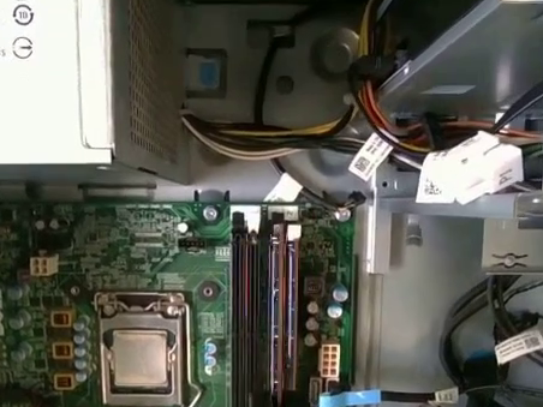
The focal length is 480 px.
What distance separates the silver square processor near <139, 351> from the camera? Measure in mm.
About 266 mm.
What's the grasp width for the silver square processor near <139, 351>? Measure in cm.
About 3.1 cm.
